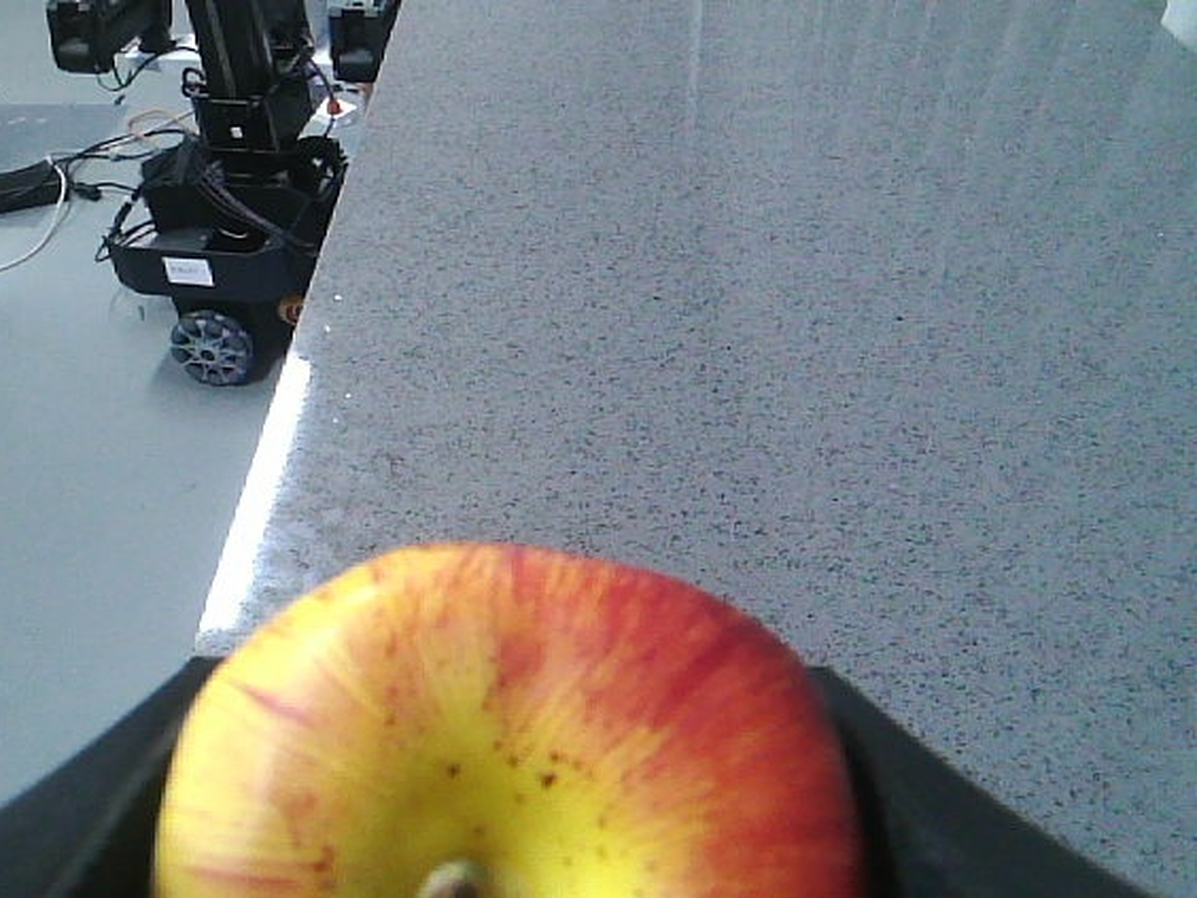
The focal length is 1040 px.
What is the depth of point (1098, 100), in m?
0.808
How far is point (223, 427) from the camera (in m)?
1.901
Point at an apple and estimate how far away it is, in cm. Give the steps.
Location: (501, 780)
Edge pixels: (168, 781), (847, 781)
Size in pixels = 847 - 168 = 679 px
Real size ≈ 5.7 cm
Distance = focal length · real size / size in pixels = 1040 · 5.7 / 679 = 8.7 cm
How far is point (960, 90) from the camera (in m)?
0.835
